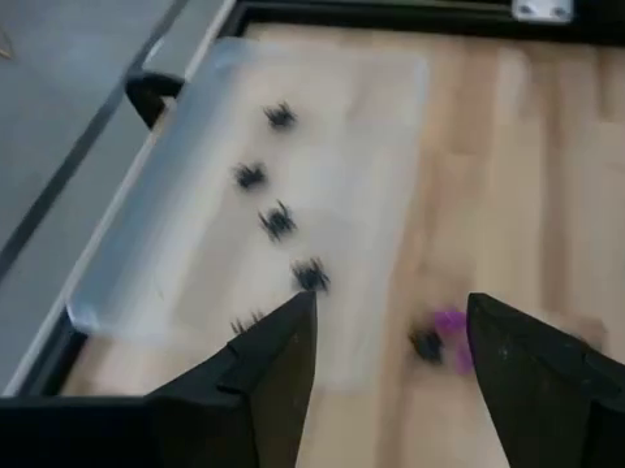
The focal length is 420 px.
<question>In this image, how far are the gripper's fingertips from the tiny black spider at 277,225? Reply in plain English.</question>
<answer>roughly 0.237 m</answer>
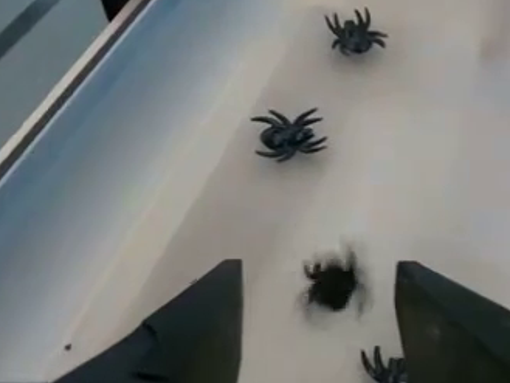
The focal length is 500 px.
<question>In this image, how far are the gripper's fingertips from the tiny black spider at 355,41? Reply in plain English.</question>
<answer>roughly 0.165 m</answer>
